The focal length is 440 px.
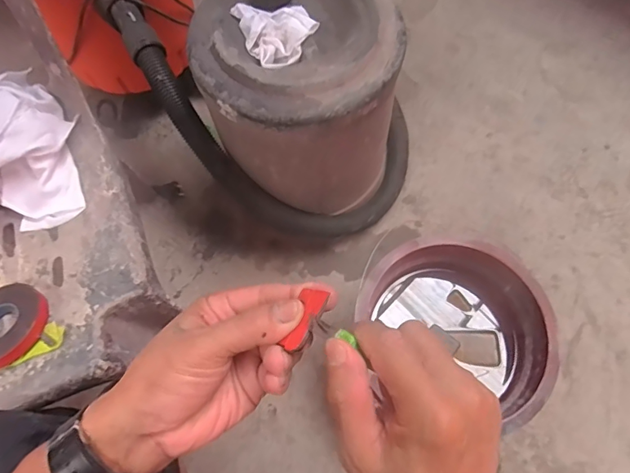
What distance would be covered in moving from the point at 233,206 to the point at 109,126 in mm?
314

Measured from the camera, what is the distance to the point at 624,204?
88.9 centimetres

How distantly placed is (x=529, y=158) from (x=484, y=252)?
39.1cm

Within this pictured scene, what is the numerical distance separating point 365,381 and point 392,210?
2.271ft

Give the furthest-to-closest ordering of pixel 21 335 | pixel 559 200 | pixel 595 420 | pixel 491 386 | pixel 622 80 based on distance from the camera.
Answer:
pixel 622 80
pixel 559 200
pixel 595 420
pixel 491 386
pixel 21 335

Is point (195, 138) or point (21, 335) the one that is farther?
point (195, 138)

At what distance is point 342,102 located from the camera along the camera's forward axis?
55.0 centimetres

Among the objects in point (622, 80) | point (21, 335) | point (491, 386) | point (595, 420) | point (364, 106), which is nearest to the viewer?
point (21, 335)

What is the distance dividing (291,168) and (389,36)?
0.224 metres

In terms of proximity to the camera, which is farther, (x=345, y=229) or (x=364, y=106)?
(x=345, y=229)

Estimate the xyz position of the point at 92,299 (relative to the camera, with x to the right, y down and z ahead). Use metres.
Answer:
(-0.217, 0.061, 0.437)

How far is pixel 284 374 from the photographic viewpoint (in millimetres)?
241

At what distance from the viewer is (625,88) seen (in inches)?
39.55

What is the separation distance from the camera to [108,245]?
45.4 centimetres

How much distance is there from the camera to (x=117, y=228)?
1.517 feet

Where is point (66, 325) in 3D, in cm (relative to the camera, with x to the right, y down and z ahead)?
(-23.5, 8.4, 42.7)

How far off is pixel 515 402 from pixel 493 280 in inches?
6.95

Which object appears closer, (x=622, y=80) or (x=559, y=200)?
(x=559, y=200)

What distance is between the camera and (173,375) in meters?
0.248

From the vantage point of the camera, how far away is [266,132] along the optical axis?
591 millimetres

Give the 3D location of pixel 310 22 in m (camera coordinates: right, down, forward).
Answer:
(-0.005, -0.283, 0.581)

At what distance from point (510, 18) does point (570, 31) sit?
15.0cm

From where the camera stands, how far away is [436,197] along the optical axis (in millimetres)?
904
